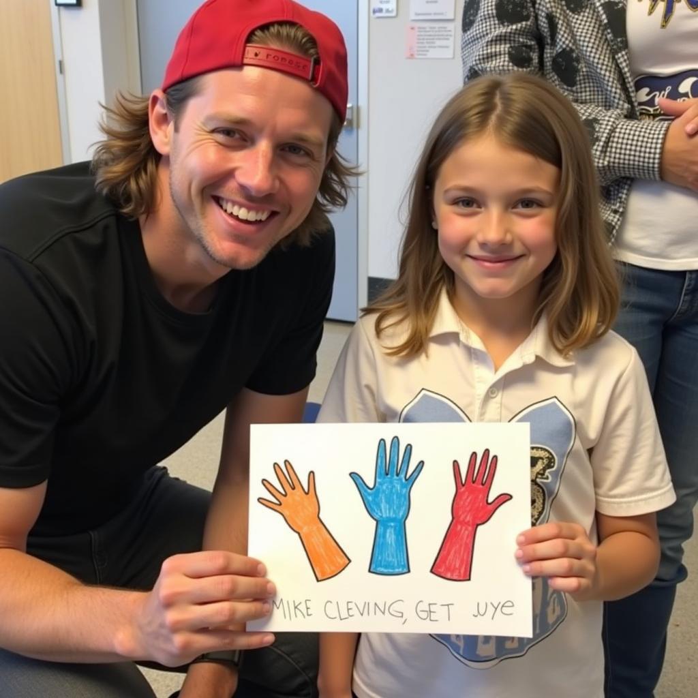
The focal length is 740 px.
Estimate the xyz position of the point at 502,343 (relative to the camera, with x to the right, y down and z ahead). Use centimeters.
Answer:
(21, -1, 101)

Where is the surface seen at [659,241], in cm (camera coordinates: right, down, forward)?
(45, -15, 106)

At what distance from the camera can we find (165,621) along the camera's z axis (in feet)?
2.54

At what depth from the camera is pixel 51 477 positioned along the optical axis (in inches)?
42.6

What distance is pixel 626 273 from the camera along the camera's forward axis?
1.09 meters

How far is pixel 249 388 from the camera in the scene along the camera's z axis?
48.2 inches

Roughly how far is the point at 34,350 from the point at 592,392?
0.71 m

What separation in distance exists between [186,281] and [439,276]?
14.5 inches

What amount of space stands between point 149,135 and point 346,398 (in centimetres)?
50

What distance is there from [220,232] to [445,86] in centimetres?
249

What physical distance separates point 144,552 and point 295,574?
50 cm

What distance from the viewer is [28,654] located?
0.91 m

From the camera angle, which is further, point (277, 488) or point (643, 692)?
point (643, 692)

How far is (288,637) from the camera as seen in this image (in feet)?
3.96

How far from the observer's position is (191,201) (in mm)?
999

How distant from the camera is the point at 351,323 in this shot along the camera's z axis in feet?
12.8

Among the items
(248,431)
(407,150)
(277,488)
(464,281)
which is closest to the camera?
(277,488)

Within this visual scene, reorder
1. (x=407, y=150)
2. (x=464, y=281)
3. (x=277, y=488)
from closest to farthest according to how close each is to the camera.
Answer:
1. (x=277, y=488)
2. (x=464, y=281)
3. (x=407, y=150)

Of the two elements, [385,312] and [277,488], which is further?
[385,312]

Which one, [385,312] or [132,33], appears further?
[132,33]

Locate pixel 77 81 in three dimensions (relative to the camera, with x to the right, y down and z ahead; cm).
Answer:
(-139, -137, 379)

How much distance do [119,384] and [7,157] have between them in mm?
3639

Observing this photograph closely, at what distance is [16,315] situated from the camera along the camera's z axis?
89 centimetres
